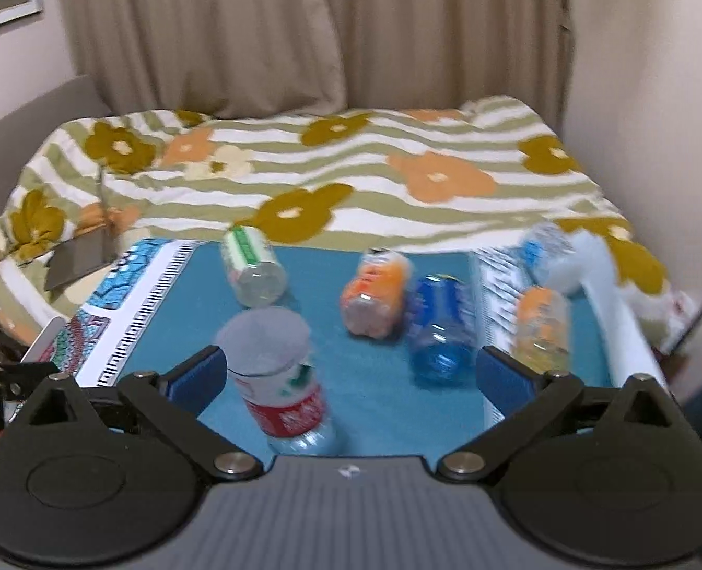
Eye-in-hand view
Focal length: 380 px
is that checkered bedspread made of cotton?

it's not checkered, it has stripes and flowers

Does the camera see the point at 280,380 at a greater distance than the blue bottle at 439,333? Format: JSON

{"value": false}

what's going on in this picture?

a gripper is facing a cloth-covered surface with several clear plastic containers on it, and there's a bed with a patterned cover behind.

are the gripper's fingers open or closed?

they're open, with a wide gap between them.

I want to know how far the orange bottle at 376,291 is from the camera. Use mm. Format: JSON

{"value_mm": 375}

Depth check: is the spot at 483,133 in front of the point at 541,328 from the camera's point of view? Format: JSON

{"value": false}

